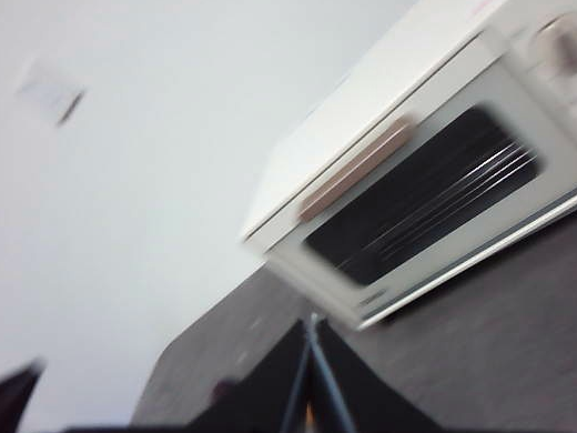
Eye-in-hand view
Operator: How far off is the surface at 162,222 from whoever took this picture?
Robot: 102.0 cm
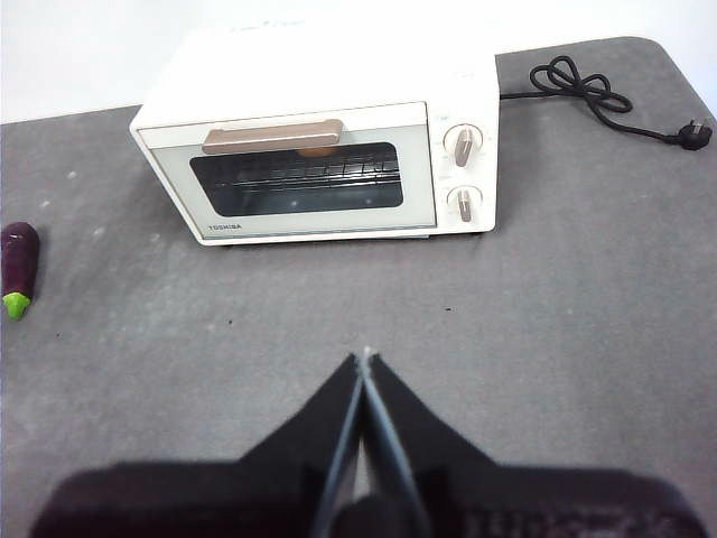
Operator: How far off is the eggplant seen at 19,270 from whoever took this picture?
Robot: 64.3 cm
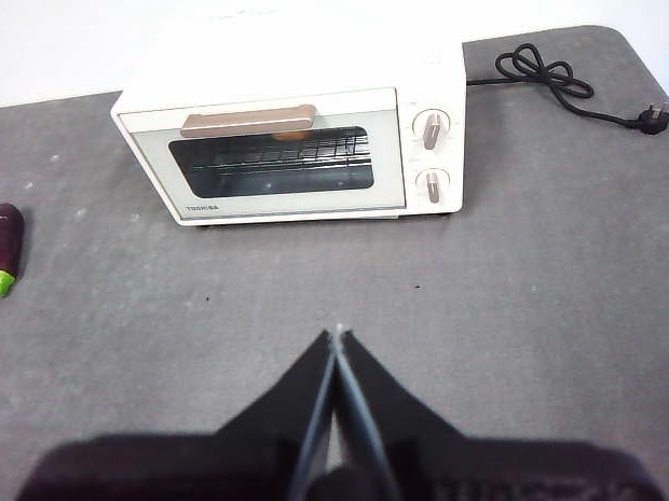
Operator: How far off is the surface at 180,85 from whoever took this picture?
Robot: 50.7 cm
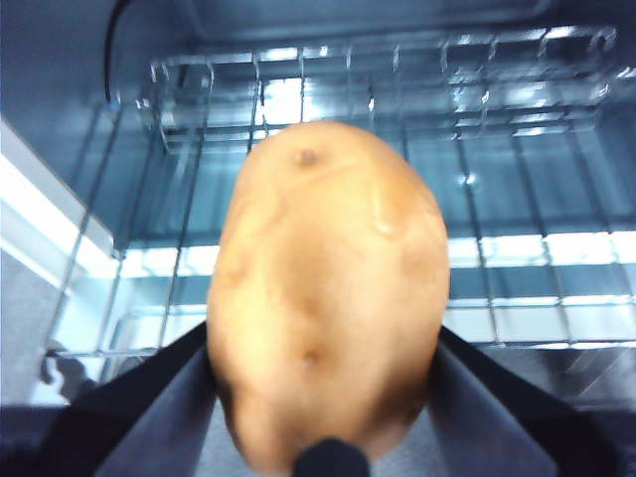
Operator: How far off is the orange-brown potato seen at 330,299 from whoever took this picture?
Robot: 8.4 cm
